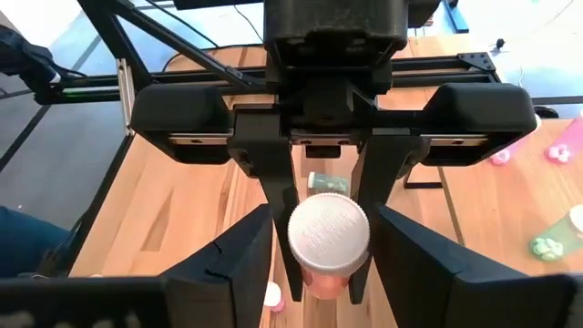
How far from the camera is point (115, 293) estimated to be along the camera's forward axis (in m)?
0.034

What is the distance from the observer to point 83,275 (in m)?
0.438

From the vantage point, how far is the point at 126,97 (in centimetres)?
59.0

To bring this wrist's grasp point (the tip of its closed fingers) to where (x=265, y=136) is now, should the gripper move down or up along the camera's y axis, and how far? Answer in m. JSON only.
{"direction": "up", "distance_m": 0.031}

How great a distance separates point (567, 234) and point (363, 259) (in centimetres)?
23.1

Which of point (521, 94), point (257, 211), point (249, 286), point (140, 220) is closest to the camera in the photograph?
point (249, 286)

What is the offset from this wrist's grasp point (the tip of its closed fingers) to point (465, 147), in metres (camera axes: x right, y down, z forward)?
(0.075, -0.027, 0.041)

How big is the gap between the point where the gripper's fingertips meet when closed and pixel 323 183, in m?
0.374

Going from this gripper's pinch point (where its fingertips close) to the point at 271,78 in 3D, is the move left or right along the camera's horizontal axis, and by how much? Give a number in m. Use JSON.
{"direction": "left", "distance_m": 0.022}

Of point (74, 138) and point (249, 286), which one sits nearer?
point (249, 286)

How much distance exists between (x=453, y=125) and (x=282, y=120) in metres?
0.082

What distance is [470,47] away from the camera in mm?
654

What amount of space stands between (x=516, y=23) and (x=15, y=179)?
3364 millimetres

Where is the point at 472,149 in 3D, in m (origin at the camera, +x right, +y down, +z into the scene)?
(0.089, -0.007, 0.149)

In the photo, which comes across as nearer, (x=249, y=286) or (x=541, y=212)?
(x=249, y=286)

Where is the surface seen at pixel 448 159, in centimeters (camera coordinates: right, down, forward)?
(8.0, -0.2, 15.5)

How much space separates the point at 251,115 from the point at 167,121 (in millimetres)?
40

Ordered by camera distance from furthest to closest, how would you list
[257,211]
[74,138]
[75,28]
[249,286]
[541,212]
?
[75,28] → [74,138] → [541,212] → [257,211] → [249,286]

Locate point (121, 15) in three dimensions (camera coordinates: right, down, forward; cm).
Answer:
(-31.1, -26.1, 51.5)

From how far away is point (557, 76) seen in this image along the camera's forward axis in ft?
5.707

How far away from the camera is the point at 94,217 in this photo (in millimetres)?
496

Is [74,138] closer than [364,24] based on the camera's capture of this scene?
No

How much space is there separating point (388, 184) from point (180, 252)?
15.47 inches

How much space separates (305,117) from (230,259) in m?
0.089

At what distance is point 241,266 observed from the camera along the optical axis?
0.063 meters

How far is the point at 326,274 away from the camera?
9.4cm

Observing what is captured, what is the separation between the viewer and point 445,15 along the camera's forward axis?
7.347 feet
